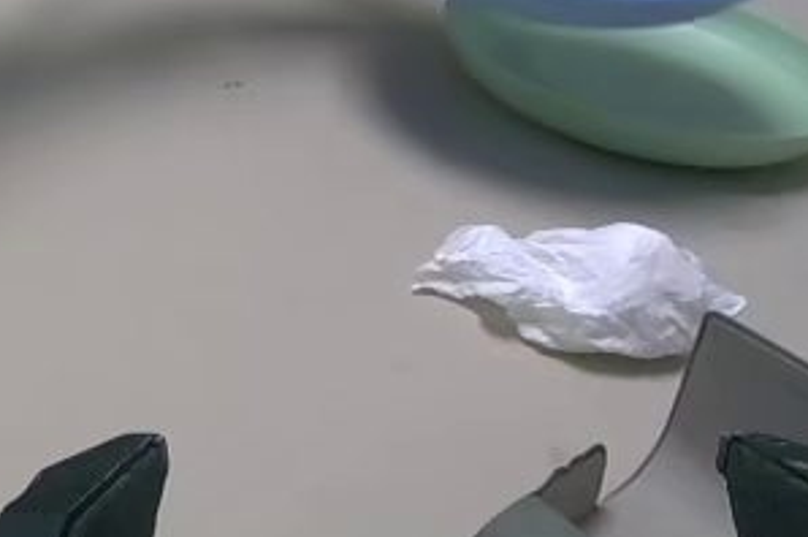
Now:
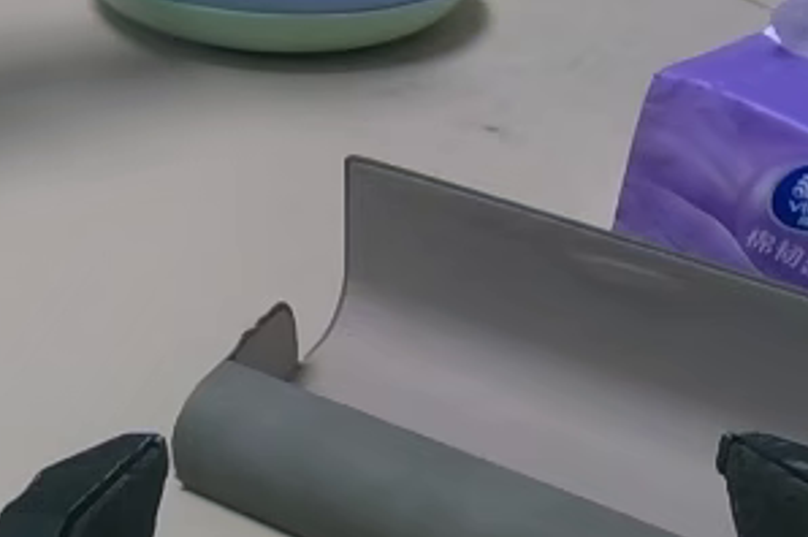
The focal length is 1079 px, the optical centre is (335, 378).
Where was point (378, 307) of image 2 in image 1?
[694, 468]
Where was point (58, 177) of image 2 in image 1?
[388, 241]
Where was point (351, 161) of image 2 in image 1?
[710, 316]
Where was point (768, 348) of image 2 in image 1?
out of view
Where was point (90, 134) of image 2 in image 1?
[427, 202]
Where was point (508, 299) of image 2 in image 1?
out of view
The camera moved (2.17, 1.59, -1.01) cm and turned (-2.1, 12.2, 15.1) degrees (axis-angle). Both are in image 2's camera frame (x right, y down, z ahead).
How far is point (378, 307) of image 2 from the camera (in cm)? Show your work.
Same point in image 1: (694, 468)
Lens distortion: small
With the camera's turn undone = (694, 468) rotated by (2.1, -12.2, -15.1) degrees = (460, 363)
Shift in x = 460 - 378 = 82 px
Pixels from centre = 460 - 335 = 125 px
Depth = (focal length * move right - pixels from centre * move ahead) / shift = (1079 * 2.17 - 125 * (-1.01)) / 82 = (2341.43 - (-126.25)) / 82 = 2467.68 / 82 = 30.1 cm
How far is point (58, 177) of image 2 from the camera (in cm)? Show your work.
Same point in image 1: (388, 241)
Lens distortion: small
With the camera's turn undone = (388, 241) rotated by (2.1, -12.2, -15.1) degrees = (115, 220)
Shift in x = 115 - 58 = 57 px
Pixels from centre = 115 - 335 = -220 px
Depth = (focal length * move right - pixels from centre * move ahead) / shift = (1079 * 2.17 - (-220) * (-1.01)) / 57 = (2341.43 - 222.2) / 57 = 2119.23 / 57 = 37.2 cm
